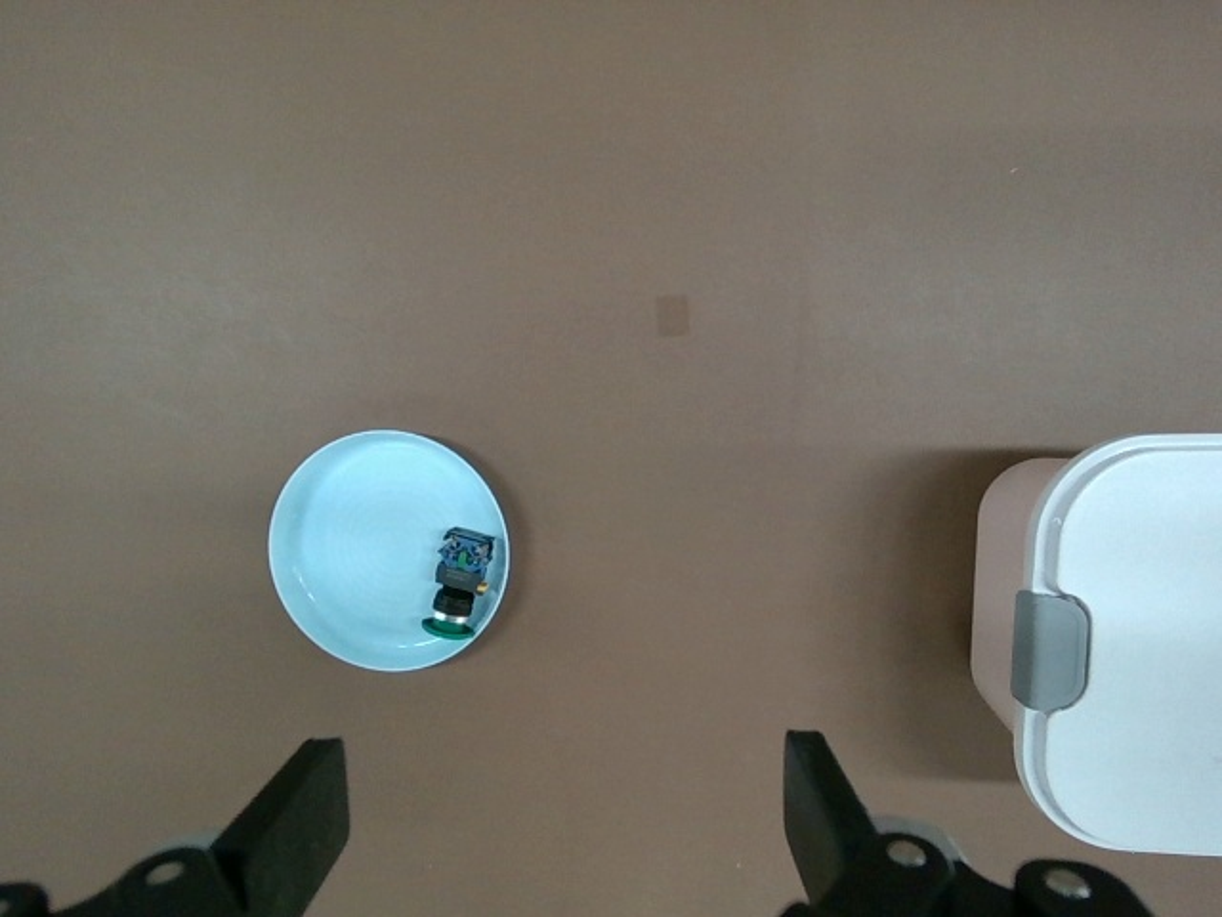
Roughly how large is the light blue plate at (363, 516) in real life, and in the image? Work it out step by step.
True span ≈ 18.4 cm
Edges: (270, 551), (508, 551)
Span in pixels = 508 − 270 = 238 px
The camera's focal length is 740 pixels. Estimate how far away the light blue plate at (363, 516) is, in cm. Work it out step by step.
Distance = focal length × true span ÷ span in pixels = 740 × 18.4 ÷ 238 = 57.2 cm
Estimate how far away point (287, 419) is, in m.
0.57
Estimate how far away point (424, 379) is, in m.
0.56
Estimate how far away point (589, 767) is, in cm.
58.4
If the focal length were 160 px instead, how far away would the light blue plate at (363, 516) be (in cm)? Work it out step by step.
Distance = focal length × true span ÷ span in pixels = 160 × 18.4 ÷ 238 = 12.4 cm
